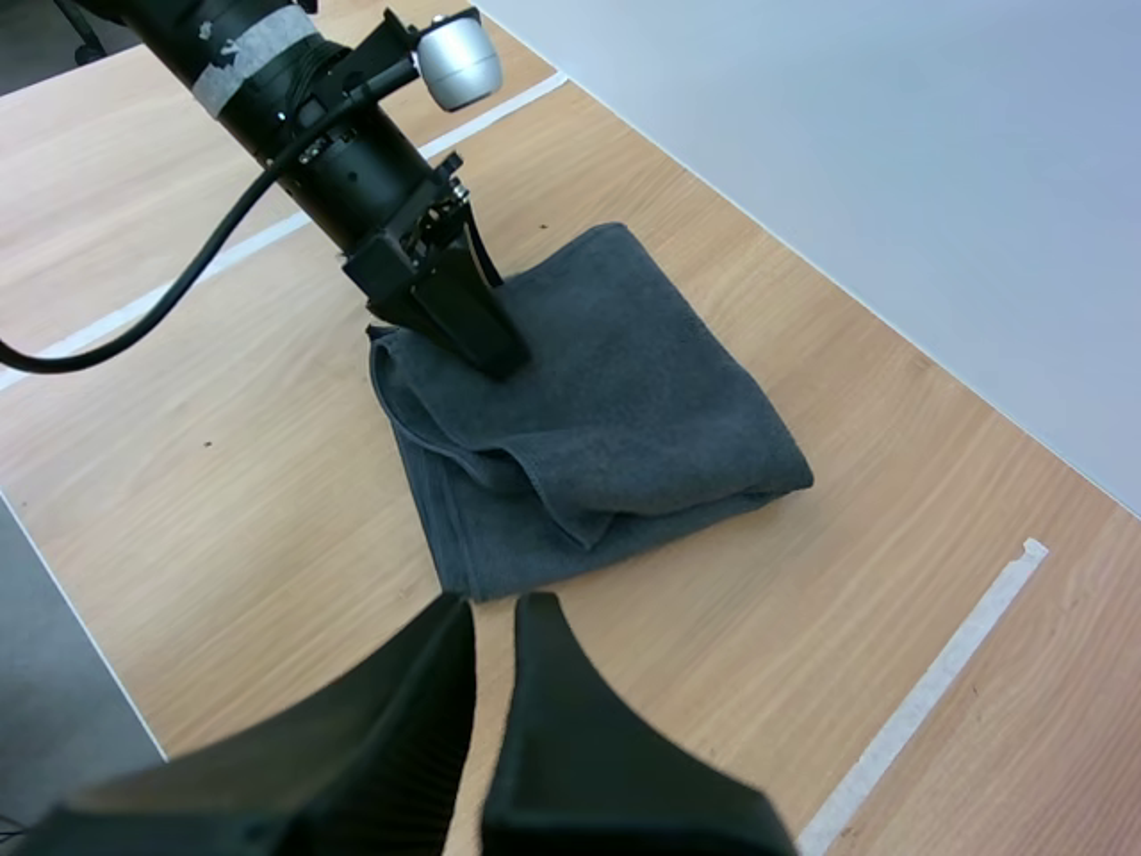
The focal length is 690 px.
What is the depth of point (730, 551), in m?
0.359
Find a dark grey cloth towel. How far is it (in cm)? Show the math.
Location: (632, 437)
Endpoints: (406, 469), (724, 350)
Size in the image = √((724 − 406)² + (469 − 350)²) = 340 px
Actual size ≈ 17.8 cm
Depth = focal length × actual size / size in the image = 690 × 17.8 / 340 = 36.1 cm
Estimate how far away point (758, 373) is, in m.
0.412
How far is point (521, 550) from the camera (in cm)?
33.5
